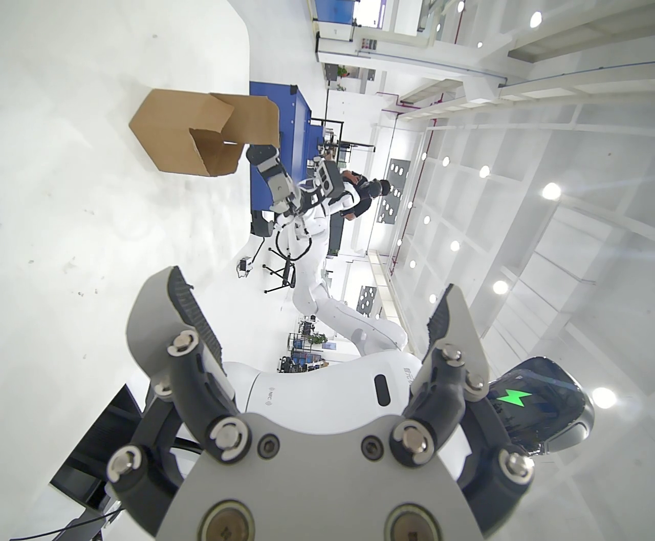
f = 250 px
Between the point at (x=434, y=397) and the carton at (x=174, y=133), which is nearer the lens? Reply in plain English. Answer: It's the point at (x=434, y=397).
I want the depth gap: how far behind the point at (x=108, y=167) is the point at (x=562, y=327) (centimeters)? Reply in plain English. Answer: I'd say 336.1 centimeters.
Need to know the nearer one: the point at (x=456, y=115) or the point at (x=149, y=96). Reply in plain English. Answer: Should be the point at (x=149, y=96).
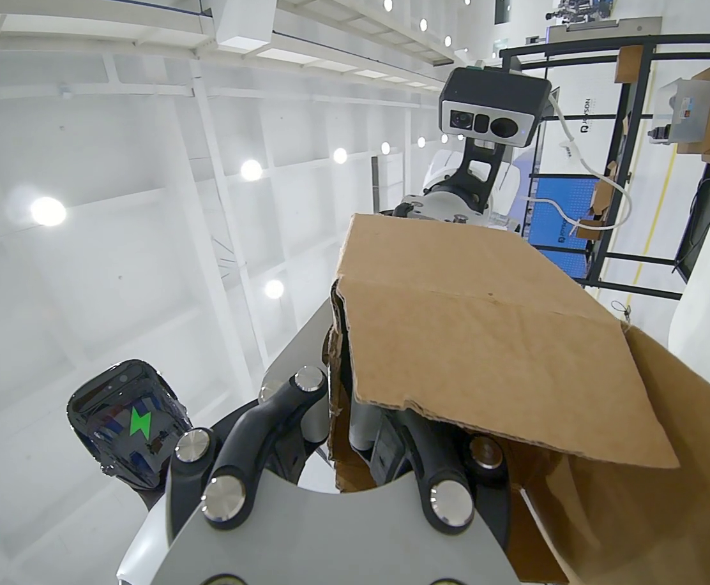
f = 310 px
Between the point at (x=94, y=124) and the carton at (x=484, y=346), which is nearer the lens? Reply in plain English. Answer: It's the carton at (x=484, y=346).
